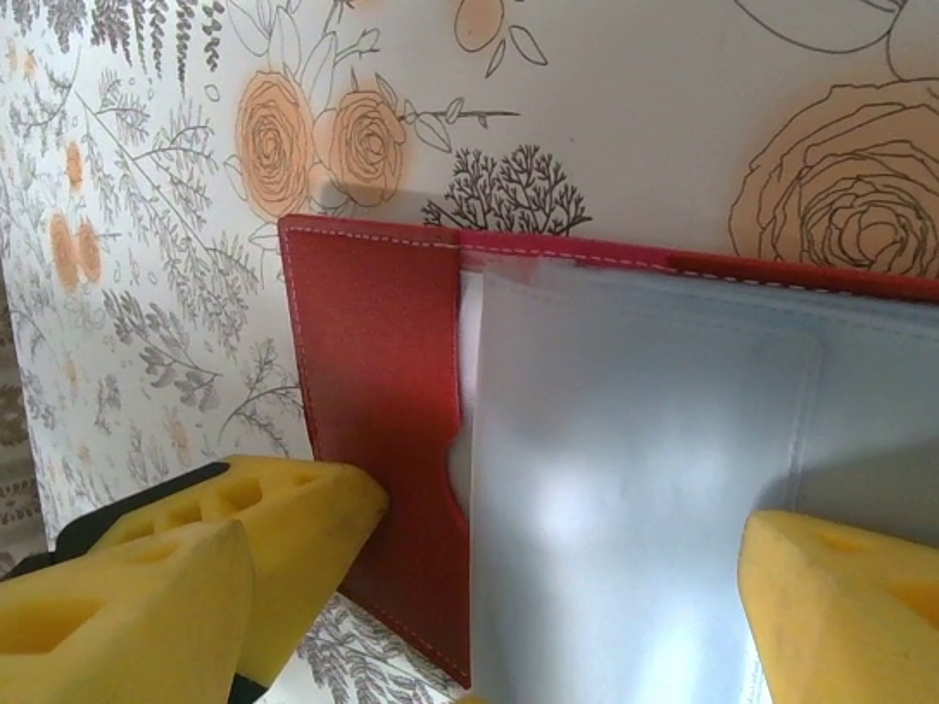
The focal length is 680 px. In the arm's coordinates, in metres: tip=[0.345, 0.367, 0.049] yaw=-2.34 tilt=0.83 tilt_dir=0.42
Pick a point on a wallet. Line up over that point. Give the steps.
Wallet: pixel (630, 397)
Spot straight below the gripper: (609, 484)
Gap right in the picture ≈ 0.004 m
Gap up in the picture ≈ 0.016 m
Picture right, in the arm's axes = (cos(yaw), sin(yaw)) = (cos(-2.34), sin(-2.34)) = (-0.696, -0.718)
Picture up, in the arm's axes = (-sin(yaw), cos(yaw)) = (0.718, -0.696)
Move = gap right × picture right + gap up × picture up = 0.004 × (-0.696, -0.718) + 0.016 × (0.718, -0.696) = (0.009, -0.014) m
Goal = tip + move = (0.345, 0.367) + (0.009, -0.014) = (0.354, 0.353) m
Distance to move = √(0.009² + (-0.014)²) = 0.017 m
Lined up to begin with (within 0.02 m)? 0.017 < 0.02, so yes
